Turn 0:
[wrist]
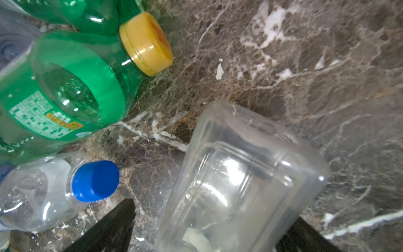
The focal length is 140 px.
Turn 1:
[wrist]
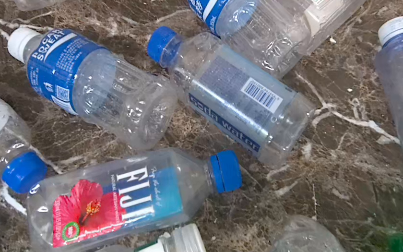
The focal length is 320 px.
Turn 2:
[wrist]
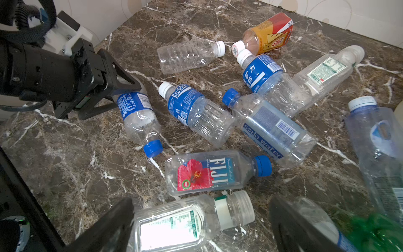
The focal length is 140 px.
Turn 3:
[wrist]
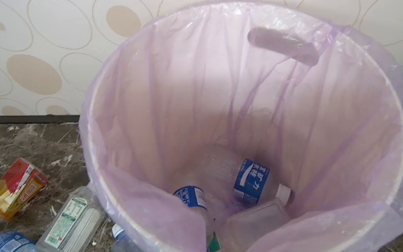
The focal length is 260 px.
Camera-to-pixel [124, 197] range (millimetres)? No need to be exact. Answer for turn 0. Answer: Approximately 150 millimetres
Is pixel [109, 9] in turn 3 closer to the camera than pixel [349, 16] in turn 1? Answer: No
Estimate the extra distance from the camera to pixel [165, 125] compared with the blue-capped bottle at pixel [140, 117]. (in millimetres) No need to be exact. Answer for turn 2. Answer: Approximately 56 millimetres
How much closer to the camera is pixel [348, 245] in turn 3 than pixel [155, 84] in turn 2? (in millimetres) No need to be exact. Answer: 193 millimetres
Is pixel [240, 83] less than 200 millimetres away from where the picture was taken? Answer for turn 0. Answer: Yes
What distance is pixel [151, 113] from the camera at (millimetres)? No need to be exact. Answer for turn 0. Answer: Approximately 129 millimetres
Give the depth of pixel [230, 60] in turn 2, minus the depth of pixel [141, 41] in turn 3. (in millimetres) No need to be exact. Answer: 73 millimetres
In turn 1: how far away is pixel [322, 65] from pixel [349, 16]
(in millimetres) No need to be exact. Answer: Approximately 56 millimetres
